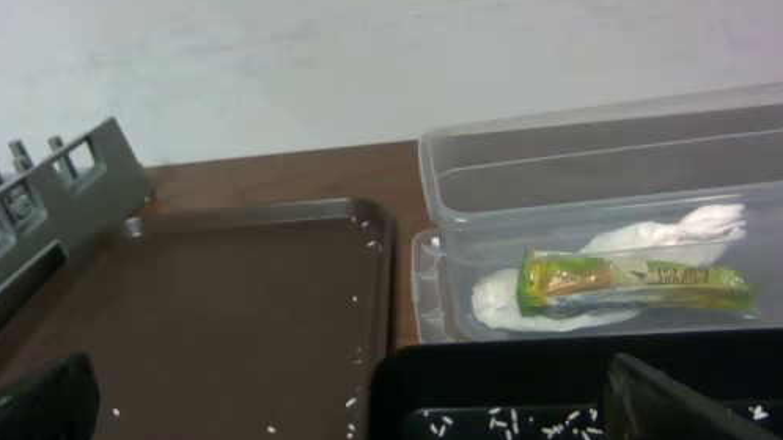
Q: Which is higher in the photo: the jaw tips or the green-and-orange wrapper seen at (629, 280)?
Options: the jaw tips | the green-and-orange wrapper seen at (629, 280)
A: the green-and-orange wrapper seen at (629, 280)
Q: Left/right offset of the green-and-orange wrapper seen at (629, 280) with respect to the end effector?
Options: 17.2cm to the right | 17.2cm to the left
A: 17.2cm to the right
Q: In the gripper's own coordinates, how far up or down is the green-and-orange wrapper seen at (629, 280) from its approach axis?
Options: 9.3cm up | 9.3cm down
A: 9.3cm down
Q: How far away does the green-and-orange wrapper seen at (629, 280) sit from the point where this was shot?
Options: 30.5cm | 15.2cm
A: 30.5cm
